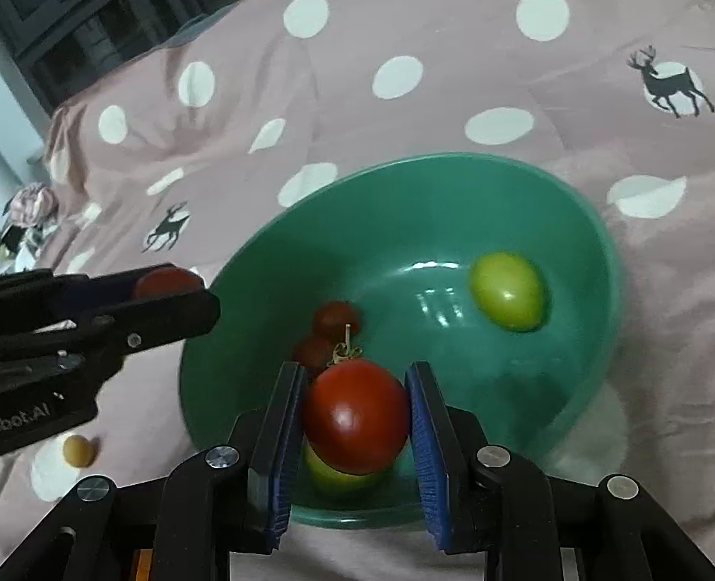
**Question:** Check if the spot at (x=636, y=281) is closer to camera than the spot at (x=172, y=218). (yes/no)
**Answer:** yes

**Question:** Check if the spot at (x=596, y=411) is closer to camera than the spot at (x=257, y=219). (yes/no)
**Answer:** yes

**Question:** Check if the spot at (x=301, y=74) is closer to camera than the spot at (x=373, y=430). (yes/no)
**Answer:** no

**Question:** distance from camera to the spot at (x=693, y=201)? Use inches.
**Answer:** 9

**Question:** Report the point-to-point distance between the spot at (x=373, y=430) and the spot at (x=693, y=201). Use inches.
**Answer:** 11

